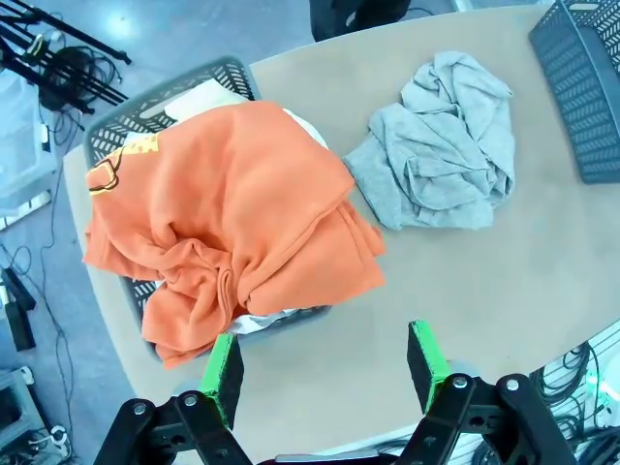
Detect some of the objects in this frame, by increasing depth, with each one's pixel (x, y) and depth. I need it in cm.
orange cloth: [238, 209], 30.0 cm
gray plastic basket: [143, 112], 38.2 cm
light blue cloth: [443, 156], 42.6 cm
clear plastic bin: [26, 169], 139.0 cm

